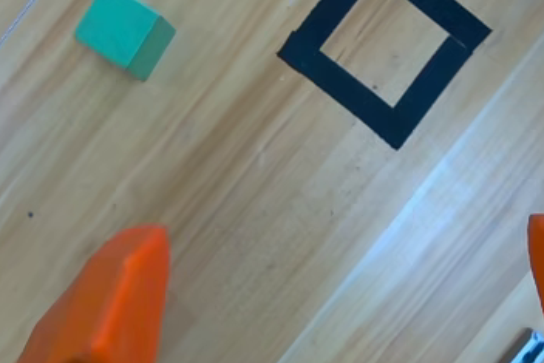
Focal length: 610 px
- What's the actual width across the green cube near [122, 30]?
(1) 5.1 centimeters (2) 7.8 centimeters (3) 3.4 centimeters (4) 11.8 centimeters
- 1
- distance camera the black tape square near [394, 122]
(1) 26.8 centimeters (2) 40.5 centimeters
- 2
